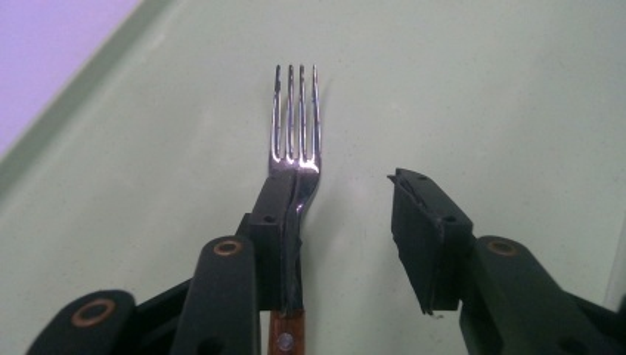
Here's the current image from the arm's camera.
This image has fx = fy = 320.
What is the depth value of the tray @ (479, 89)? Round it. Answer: Around 16 cm.
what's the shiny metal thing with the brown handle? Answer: it's a fork.
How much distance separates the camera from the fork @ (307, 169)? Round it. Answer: Around 15 cm.
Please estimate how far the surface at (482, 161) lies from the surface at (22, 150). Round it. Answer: Around 21 cm.
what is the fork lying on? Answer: the fork is lying on a pale, greenish-grey surface.
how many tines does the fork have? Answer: four tines
